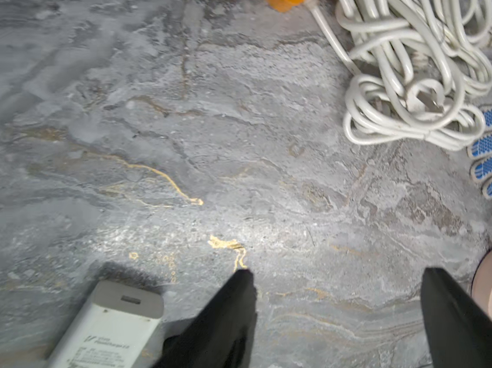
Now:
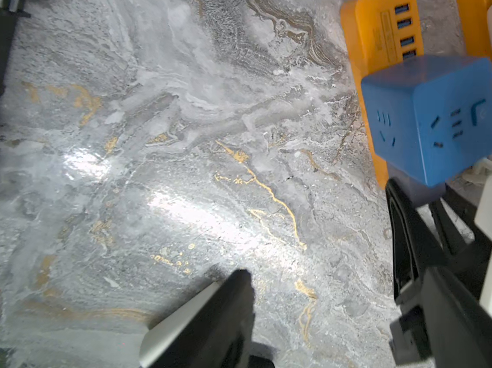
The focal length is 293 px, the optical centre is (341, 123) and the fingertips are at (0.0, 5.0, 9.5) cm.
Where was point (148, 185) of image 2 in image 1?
out of view
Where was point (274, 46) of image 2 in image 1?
out of view
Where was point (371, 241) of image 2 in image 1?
[278, 165]
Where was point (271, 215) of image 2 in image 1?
[136, 185]
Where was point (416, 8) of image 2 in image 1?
out of view
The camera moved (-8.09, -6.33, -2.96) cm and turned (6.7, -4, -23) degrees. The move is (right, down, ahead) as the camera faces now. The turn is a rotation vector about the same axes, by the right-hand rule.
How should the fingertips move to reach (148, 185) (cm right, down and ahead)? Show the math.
In image 1: out of view, so can't triangulate
Estimated depth ≈ 20.5 cm
Right of the camera ≈ -13.5 cm
Down from the camera ≈ 4.1 cm
From the fingertips = (right, down, depth) − fingertips = (-13.5, 4.1, 20.5) − (0.0, 5.0, 9.5) = (-13.5, -0.9, 11.0) cm
Is that point where the fingertips would close? no
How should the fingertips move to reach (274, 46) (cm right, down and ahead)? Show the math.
In image 1: out of view, so can't triangulate
Estimated depth ≈ 21.4 cm
Right of the camera ≈ -4.9 cm
Down from the camera ≈ -5.3 cm
From the fingertips = (right, down, depth) − fingertips = (-4.9, -5.3, 21.4) − (0.0, 5.0, 9.5) = (-4.9, -10.3, 11.9) cm
Is that point where the fingertips would close? no
